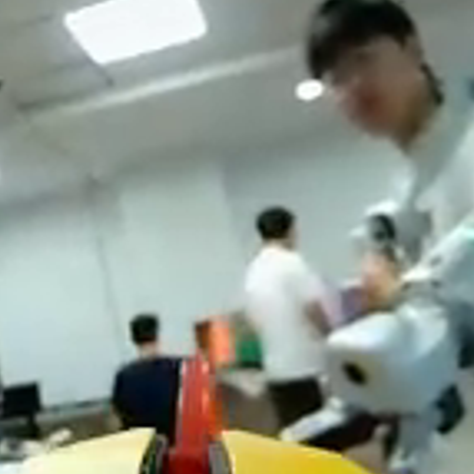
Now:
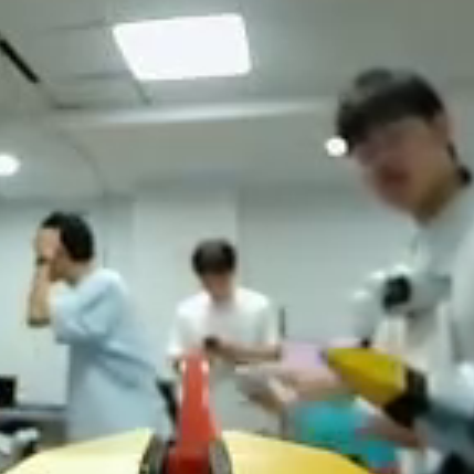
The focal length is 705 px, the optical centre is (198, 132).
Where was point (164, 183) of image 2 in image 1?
[144, 163]
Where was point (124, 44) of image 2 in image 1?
[77, 32]
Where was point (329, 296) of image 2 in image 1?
[328, 240]
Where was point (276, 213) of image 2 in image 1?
[262, 172]
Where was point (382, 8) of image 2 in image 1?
out of view
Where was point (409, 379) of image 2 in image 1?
moved
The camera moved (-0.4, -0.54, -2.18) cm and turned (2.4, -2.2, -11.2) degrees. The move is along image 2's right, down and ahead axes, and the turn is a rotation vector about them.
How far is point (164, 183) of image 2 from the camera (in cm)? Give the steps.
In image 1: (144, 163)
Lens distortion: small
Without the rotation = (144, 163) rotated by (-2.4, 2.2, 11.2) degrees = (163, 184)
Disparity in x = 163 - 164 = -1 px, too small to triangulate
Estimated depth ≈ 554.4 cm
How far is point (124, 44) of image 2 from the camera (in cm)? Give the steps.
In image 1: (77, 32)
Lens distortion: small
Without the rotation = (77, 32) rotated by (-2.4, 2.2, 11.2) degrees = (124, 44)
Disparity in x = 124 - 124 = 0 px, too small to triangulate
Estimated depth ≈ 342.6 cm
